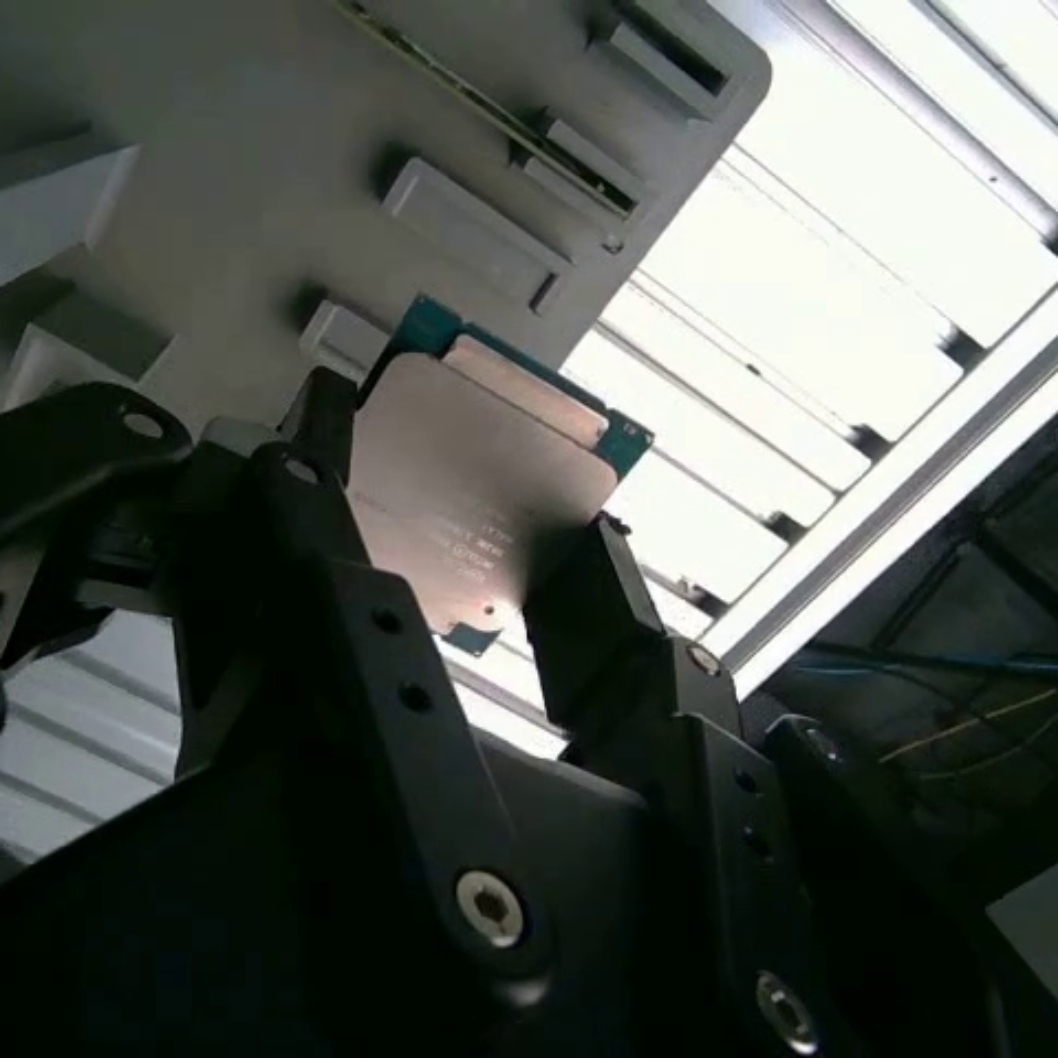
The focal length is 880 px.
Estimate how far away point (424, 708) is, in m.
0.077
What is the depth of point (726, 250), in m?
0.266
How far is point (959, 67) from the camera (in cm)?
24.1
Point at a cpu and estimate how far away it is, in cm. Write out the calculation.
Pixel: (490, 468)
Edges: (359, 390), (549, 537)
Size in pixels = sqrt((549 - 359)^2 + (537 - 390)^2) = 240 px
Physical size: about 3.9 cm
Distance from the camera = focal length * physical size / size in pixels = 880 * 3.9 / 240 = 14.3 cm
